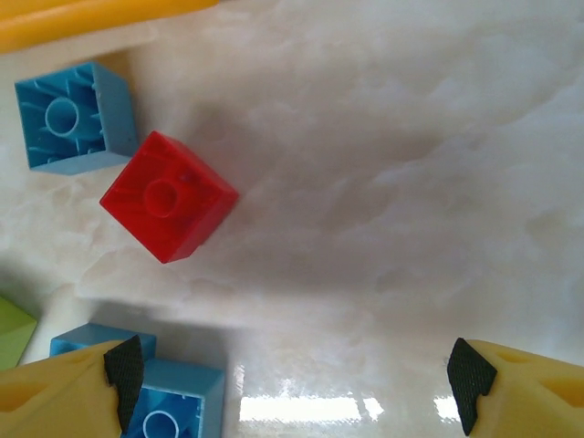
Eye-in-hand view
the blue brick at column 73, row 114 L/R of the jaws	left
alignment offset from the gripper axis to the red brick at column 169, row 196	42 millimeters to the left; 28 millimeters up
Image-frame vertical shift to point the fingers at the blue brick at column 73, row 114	up
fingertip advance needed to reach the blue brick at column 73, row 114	64 millimeters
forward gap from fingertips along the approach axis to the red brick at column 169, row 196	44 millimeters
